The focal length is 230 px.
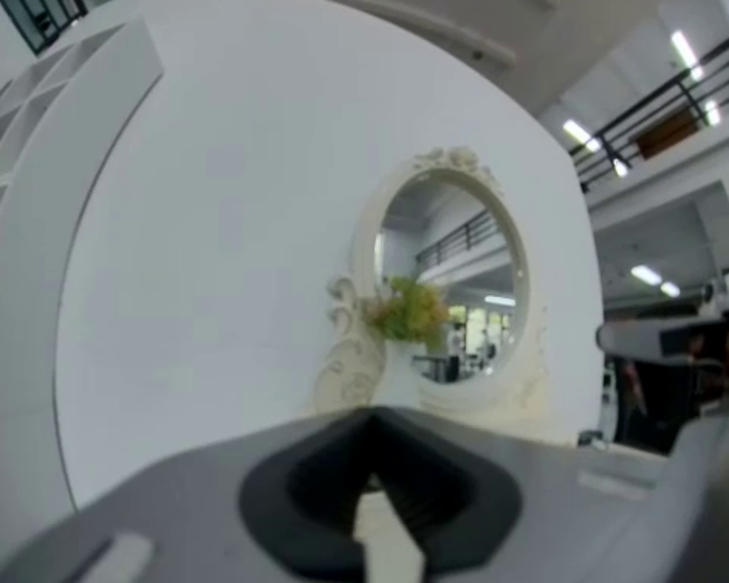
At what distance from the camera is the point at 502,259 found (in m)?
0.642

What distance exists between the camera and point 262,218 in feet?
1.648

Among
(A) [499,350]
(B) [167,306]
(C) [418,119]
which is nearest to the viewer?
(B) [167,306]

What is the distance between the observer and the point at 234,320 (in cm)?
45.6

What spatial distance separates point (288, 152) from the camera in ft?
1.785

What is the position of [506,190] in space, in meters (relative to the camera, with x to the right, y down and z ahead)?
(0.484, -0.345, 0.686)

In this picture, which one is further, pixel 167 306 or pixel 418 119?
pixel 418 119

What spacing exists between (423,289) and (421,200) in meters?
0.344

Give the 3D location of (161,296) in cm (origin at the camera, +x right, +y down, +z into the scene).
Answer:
(-45.2, 1.0, 42.7)

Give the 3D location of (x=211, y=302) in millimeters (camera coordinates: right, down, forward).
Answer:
(-329, 23, 451)

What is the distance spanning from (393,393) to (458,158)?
2.036 feet

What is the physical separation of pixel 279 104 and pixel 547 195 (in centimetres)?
101.5

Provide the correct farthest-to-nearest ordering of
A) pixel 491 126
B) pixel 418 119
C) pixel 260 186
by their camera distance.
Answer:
pixel 491 126, pixel 418 119, pixel 260 186

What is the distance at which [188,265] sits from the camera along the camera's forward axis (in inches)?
17.73

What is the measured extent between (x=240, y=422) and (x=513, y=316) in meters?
0.747

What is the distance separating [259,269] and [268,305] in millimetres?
81

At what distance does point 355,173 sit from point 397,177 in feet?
0.371

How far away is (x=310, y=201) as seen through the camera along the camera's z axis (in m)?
0.533

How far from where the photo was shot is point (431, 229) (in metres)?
0.592

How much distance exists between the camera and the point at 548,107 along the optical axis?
119.97 inches

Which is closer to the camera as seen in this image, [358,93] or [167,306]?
[167,306]

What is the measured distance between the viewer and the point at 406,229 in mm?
571
